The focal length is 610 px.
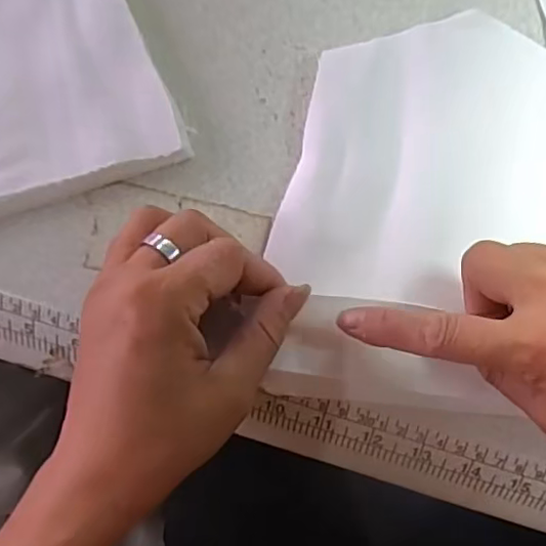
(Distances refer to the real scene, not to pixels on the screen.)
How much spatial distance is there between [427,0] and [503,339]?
202 mm

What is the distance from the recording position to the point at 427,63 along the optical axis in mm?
324

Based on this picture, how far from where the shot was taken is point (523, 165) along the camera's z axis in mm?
304

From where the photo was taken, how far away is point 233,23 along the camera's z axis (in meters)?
0.352

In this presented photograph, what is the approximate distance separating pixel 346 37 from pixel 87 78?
13.3 cm

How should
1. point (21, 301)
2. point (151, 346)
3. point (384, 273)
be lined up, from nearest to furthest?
point (151, 346)
point (384, 273)
point (21, 301)

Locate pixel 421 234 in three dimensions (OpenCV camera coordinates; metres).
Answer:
(0.073, -0.017, 0.299)

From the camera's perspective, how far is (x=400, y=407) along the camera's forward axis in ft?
0.931

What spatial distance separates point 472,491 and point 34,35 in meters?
0.317

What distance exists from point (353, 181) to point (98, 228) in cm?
12.9

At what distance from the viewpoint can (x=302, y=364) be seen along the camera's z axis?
0.940 feet

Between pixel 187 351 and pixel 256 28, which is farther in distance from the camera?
pixel 256 28

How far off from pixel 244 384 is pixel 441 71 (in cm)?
18.9

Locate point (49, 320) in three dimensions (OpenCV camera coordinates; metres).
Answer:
(-0.110, 0.026, 0.319)

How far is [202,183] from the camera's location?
328 mm

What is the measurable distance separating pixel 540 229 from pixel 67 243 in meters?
0.231

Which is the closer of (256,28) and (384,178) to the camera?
(384,178)

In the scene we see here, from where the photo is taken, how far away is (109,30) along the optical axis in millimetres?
341

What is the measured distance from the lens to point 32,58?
343mm

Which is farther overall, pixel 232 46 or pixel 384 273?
pixel 232 46

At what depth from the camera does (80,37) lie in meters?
0.343

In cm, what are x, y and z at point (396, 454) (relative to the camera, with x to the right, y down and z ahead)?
(6.2, 9.1, 29.2)

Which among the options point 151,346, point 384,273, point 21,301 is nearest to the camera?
point 151,346
